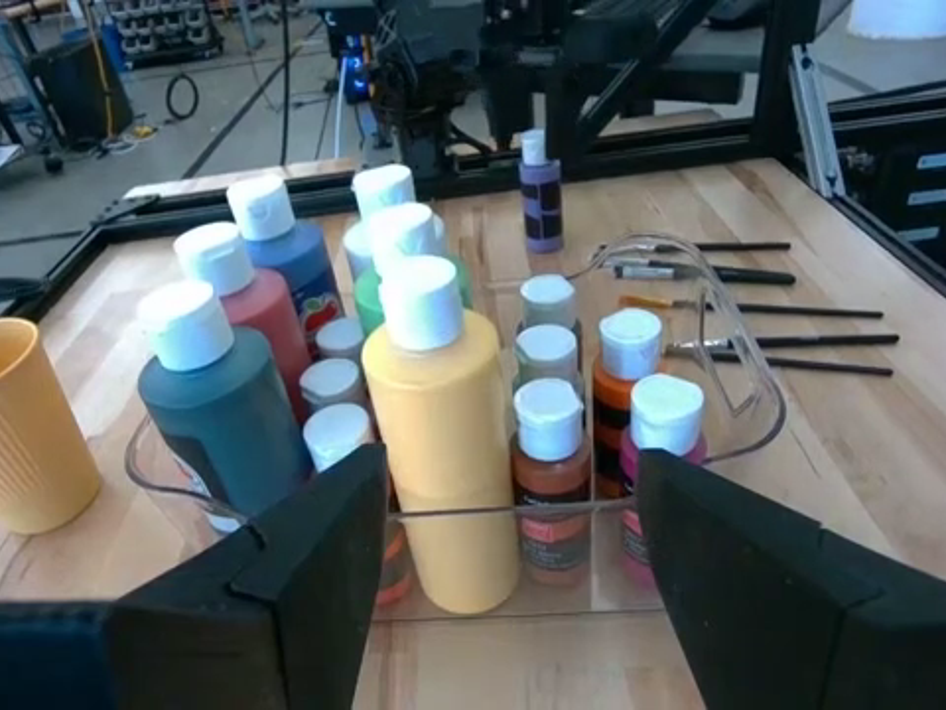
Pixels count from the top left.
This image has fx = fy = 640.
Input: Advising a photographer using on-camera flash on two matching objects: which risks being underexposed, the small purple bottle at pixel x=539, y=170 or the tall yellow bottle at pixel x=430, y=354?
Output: The small purple bottle.
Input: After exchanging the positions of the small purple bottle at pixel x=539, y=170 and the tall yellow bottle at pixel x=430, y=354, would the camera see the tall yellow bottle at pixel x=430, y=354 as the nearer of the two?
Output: No.
